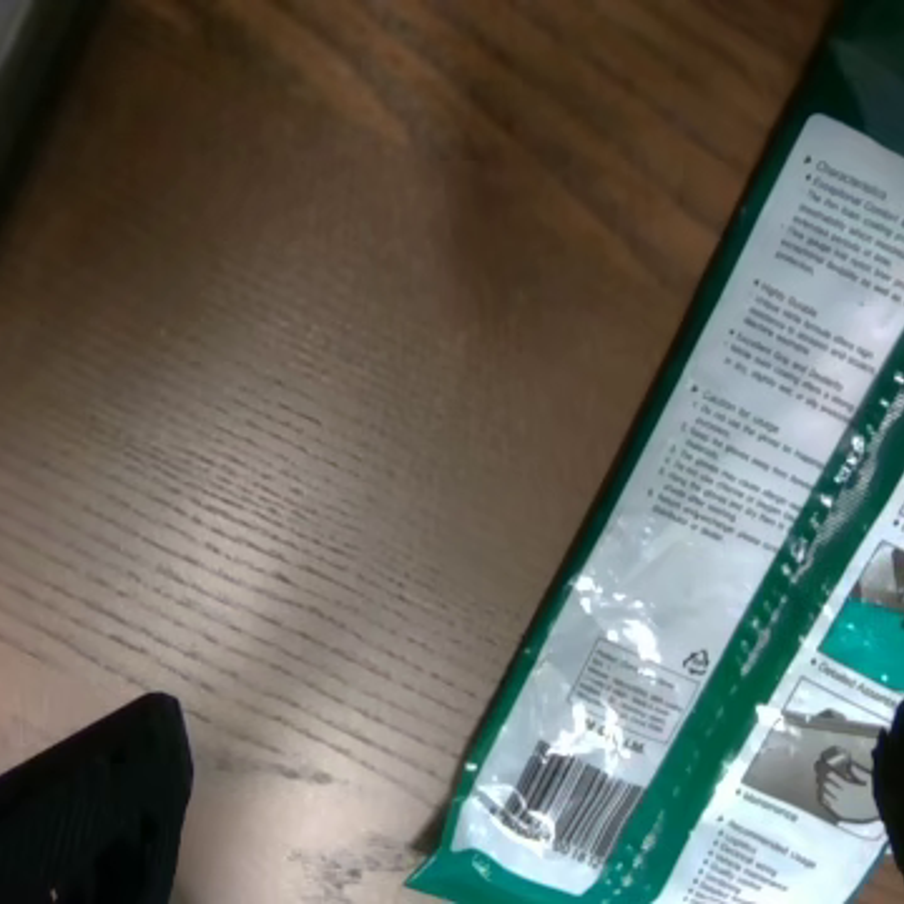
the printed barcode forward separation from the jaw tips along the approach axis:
10.7 cm
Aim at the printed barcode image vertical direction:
down
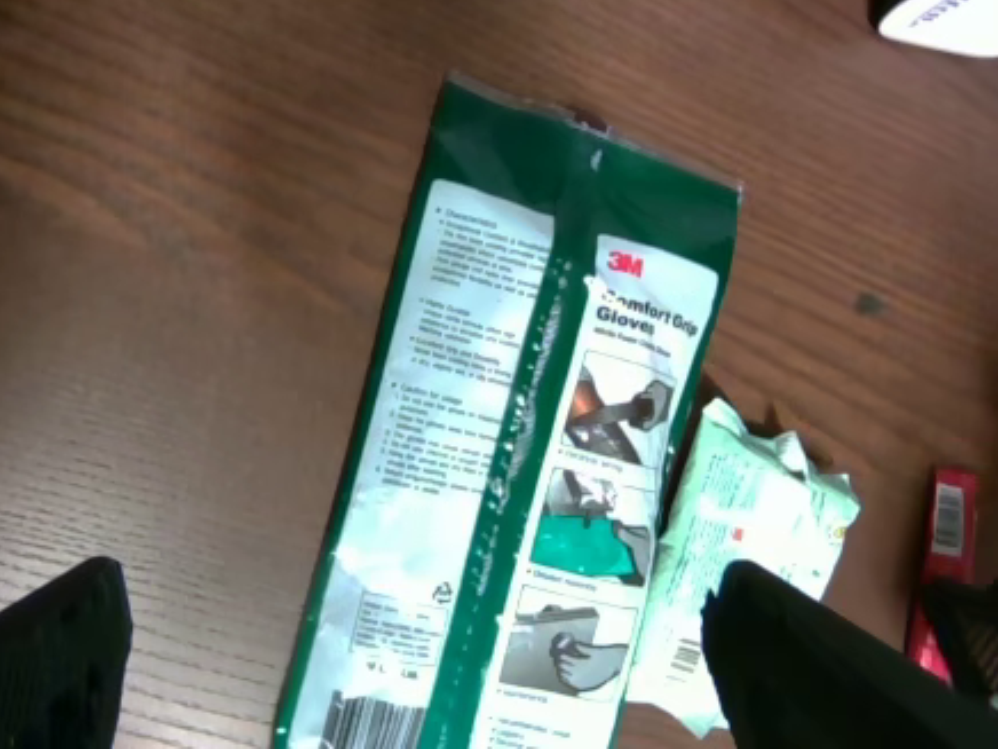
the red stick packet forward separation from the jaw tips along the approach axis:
19.9 cm
